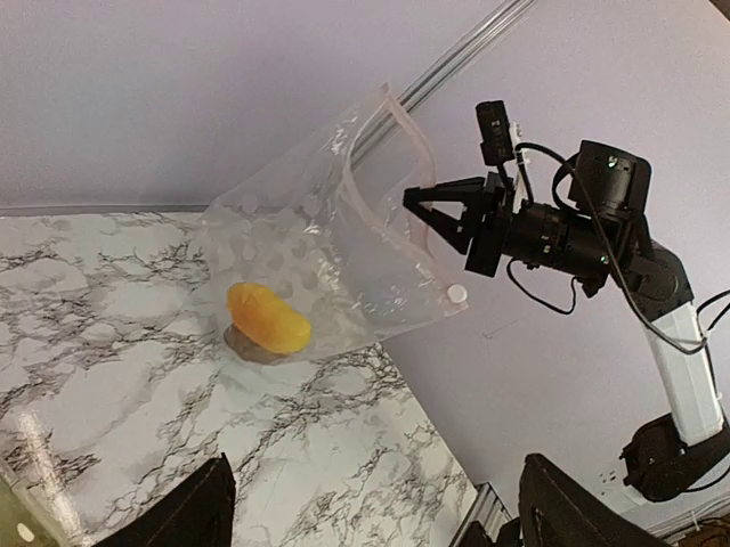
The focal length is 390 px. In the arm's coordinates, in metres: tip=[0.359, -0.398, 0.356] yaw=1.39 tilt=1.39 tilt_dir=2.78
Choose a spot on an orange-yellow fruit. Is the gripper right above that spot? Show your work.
Orange-yellow fruit: at (262, 316)
Spot straight below the gripper: (124, 545)
Error right in the image ~ 0.043 m
Error up in the image ~ 0.263 m
Image right, in the arm's axes = (cos(yaw), sin(yaw)) = (cos(1.39), sin(1.39)) = (0.180, 0.984)
Image up, in the arm's axes = (-sin(yaw), cos(yaw)) = (-0.984, 0.180)
Move = error right * image right + error up * image up = 0.043 * (0.180, 0.984) + 0.263 * (-0.984, 0.180) = (-0.251, 0.090) m
Target = tip + move = (0.359, -0.398) + (-0.251, 0.090) = (0.108, -0.308) m
Distance to move = sqrt((-0.251)**2 + 0.090**2) = 0.267 m
Lined up (within 0.02 m)? 0.267 >= 0.02, so no
